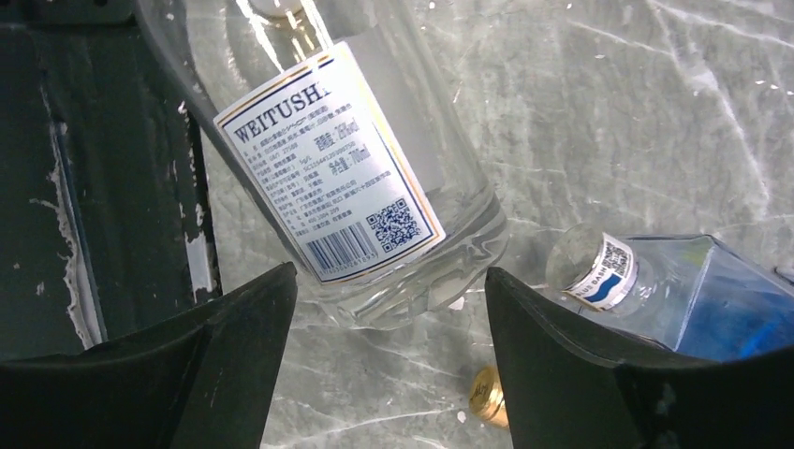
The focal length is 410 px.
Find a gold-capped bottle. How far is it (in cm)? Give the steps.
Position in the image: (486, 397)
Opposite edges: (480, 371), (490, 422)
Apparent span = √((490 − 480)² + (422 − 371)²) = 52 px
Physical span ≈ 2.8 cm
Distance from the camera = focal length × physical span / apparent span = 410 × 2.8 / 52 = 22.1 cm
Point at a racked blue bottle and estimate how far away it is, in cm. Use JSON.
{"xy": [666, 287], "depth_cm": 16.9}
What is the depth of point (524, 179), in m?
0.219
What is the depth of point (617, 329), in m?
0.178
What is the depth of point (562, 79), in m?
0.208
